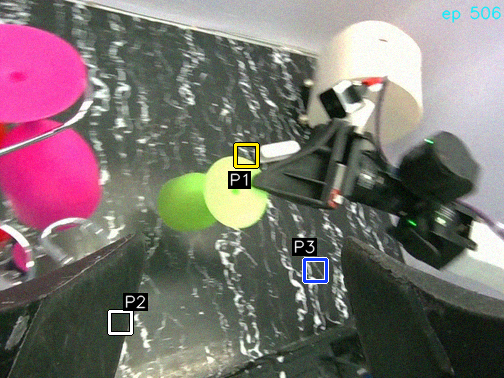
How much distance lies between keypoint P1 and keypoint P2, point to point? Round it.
About 60 centimeters

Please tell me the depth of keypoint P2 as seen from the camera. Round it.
About 12 centimeters

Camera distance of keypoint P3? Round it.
About 70 centimeters

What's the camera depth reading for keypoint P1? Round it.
About 71 centimeters

